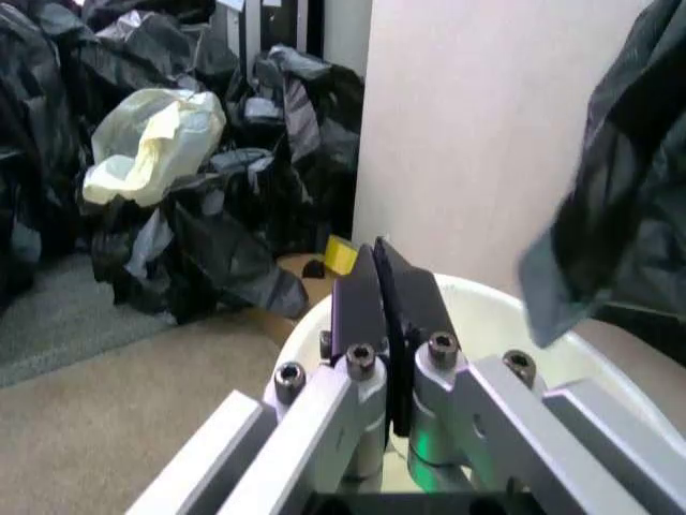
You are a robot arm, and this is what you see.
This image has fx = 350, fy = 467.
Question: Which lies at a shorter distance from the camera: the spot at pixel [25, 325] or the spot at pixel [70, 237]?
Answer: The spot at pixel [25, 325].

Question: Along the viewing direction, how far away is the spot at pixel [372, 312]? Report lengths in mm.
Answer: 104mm.

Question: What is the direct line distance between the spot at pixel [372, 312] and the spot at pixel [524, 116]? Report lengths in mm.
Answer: 458mm.

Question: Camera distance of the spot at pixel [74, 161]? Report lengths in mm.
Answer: 800mm.

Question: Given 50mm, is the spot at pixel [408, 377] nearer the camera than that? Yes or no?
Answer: No.

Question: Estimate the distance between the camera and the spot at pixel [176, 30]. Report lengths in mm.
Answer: 876mm.

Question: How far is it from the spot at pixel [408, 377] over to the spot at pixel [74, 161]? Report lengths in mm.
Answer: 965mm.

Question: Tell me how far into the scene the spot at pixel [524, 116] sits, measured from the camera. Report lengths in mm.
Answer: 462mm.

